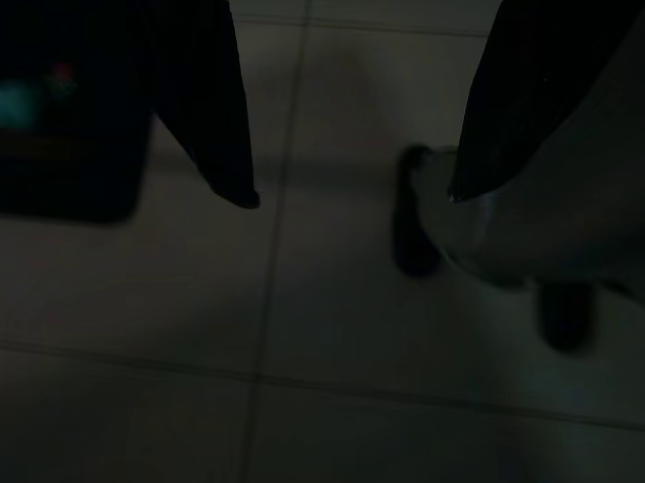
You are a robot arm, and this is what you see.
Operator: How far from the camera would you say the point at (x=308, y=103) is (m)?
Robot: 0.641 meters.
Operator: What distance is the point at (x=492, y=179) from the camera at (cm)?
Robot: 9.5 centimeters.
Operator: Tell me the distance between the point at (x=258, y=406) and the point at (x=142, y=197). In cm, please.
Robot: 37.3 centimeters.
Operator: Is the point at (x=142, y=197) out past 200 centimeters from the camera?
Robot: No.
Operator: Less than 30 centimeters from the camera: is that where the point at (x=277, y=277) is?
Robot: No.
